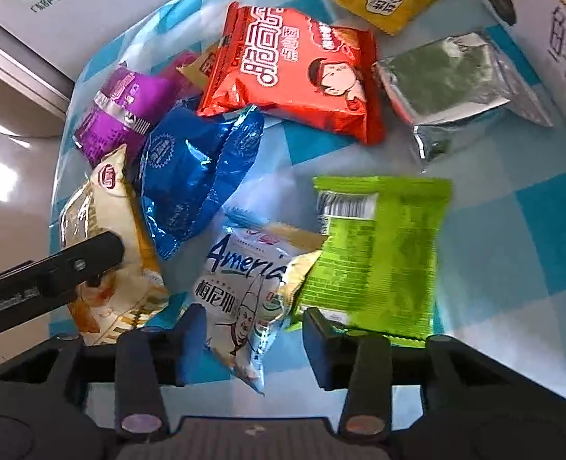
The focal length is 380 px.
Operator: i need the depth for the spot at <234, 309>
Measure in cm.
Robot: 13.8 centimeters.
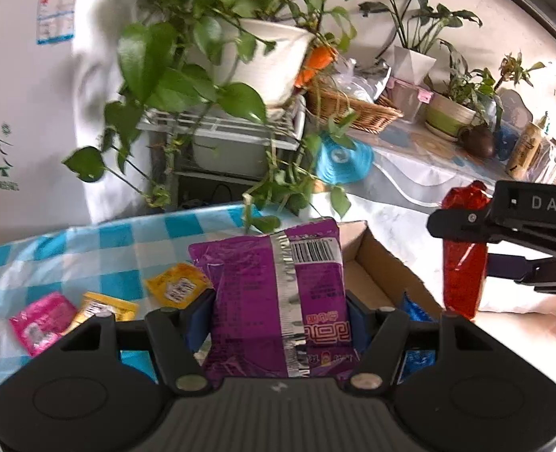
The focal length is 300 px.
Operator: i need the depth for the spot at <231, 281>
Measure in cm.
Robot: 14.7 centimeters.
